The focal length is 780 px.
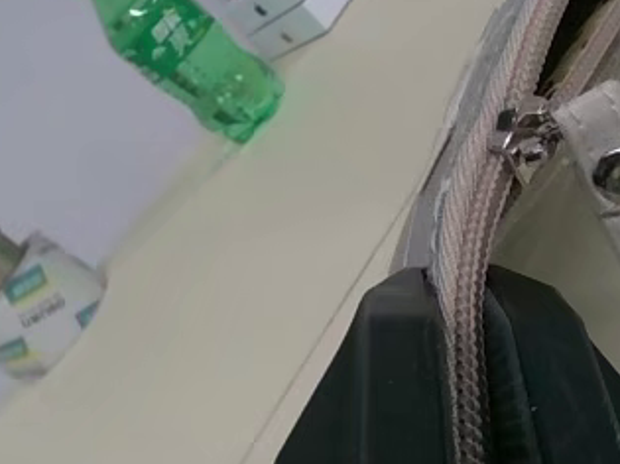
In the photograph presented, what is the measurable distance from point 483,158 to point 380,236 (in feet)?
0.664

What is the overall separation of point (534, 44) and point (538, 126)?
12 millimetres

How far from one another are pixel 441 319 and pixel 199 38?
0.435 m

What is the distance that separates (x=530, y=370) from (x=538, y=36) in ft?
0.150

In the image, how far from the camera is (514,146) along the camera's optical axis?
8.9 centimetres

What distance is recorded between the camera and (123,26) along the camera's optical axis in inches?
18.83

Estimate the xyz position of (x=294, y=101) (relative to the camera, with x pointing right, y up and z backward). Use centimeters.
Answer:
(-0.9, 8.4, -49.8)

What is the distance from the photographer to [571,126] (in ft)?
0.261

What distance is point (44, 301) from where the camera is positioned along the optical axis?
0.514m

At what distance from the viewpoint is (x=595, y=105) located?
7.9 centimetres

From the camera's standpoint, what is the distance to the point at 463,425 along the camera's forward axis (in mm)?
75

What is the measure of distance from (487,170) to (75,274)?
0.479 metres

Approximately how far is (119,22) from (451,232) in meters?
0.433

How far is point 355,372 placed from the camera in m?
0.071

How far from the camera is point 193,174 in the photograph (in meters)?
0.570

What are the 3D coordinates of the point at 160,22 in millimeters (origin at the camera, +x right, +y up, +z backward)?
(-90, 127, -476)

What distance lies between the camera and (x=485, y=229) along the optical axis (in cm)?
8.6

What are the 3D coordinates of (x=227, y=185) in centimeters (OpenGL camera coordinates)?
(-5.1, 2.9, -49.0)
